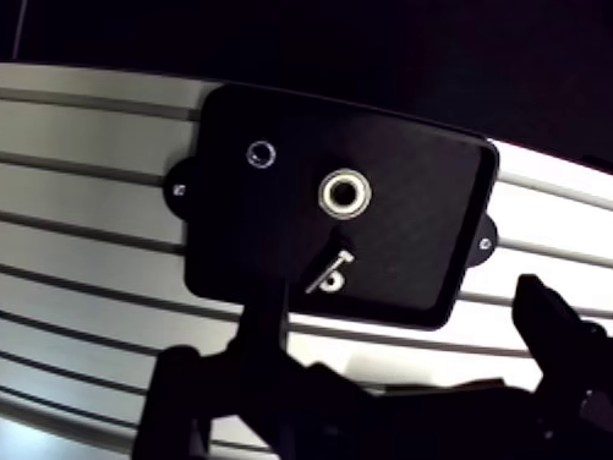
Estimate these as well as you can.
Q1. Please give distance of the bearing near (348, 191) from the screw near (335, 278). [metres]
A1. about 0.066 metres

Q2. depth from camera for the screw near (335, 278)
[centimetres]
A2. about 33.9 centimetres

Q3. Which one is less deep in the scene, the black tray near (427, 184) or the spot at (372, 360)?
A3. the black tray near (427, 184)

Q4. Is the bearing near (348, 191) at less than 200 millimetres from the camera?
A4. no

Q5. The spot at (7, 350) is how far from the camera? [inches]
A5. about 14.9 inches

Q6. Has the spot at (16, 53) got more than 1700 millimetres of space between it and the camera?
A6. no

